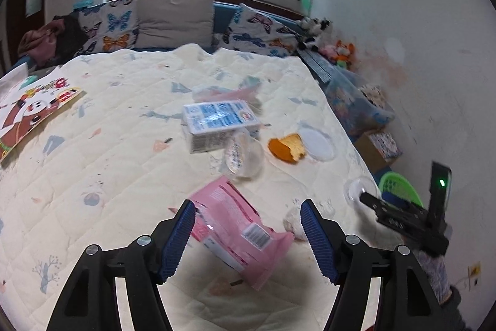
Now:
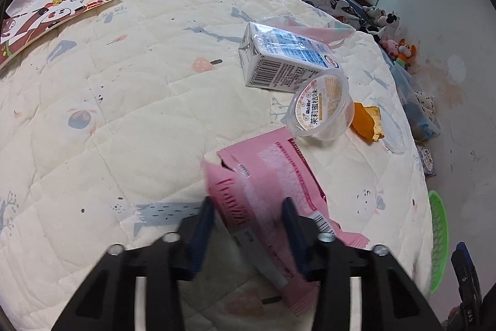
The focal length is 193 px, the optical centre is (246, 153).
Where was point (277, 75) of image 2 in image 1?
[208, 142]
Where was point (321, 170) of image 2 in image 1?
[252, 196]
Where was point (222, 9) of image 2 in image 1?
[164, 87]
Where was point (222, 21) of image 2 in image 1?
[165, 100]
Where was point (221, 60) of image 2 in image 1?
[171, 138]
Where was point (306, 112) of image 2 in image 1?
[233, 160]
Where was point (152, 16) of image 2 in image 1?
[114, 107]
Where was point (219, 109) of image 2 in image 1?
[177, 175]
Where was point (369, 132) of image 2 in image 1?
[289, 157]
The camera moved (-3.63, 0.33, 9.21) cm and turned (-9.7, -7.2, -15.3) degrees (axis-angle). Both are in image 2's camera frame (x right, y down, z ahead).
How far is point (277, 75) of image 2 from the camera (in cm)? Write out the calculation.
Match in image 1: (208, 142)
Lens distortion: too large to triangulate
Depth ≈ 16.4 cm
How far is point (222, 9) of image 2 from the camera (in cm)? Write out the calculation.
Match in image 1: (164, 87)
Lens distortion: too large to triangulate
Depth ≈ 24.0 cm
